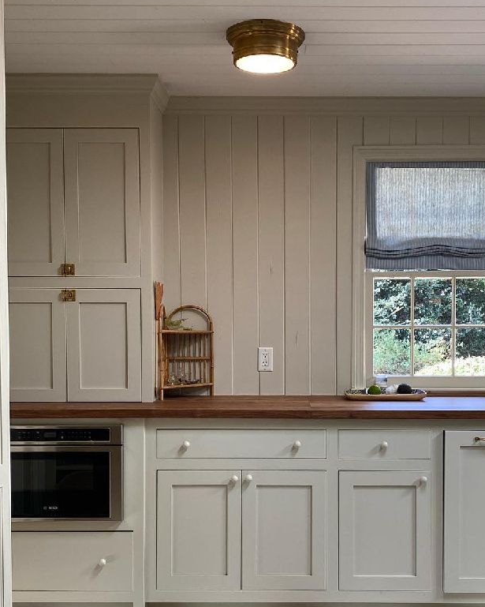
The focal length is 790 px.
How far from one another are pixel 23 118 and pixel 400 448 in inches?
89.7

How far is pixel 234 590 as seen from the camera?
133 inches

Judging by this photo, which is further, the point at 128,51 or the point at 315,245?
the point at 315,245

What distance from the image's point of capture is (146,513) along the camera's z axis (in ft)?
11.2

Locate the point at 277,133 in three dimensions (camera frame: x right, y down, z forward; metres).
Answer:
(0.18, -0.86, 4.09)

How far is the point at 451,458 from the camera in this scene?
336 centimetres

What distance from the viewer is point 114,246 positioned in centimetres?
373

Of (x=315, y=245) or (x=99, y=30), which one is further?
(x=315, y=245)

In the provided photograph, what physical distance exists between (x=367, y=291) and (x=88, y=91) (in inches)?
65.5

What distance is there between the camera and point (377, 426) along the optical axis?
340 centimetres

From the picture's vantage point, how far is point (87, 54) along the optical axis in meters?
3.41

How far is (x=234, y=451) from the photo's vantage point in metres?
3.43

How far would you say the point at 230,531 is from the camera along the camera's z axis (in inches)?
134

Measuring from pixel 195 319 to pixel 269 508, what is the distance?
1.12m

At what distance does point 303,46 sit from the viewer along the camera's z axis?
3.26m

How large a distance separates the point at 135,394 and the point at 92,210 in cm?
87

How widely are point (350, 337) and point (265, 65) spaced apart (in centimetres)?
151

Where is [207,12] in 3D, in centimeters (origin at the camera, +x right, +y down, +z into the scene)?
(-12, -103, 290)

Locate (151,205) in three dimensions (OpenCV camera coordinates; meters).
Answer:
(-0.42, -0.45, 3.76)

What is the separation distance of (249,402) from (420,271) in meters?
1.17
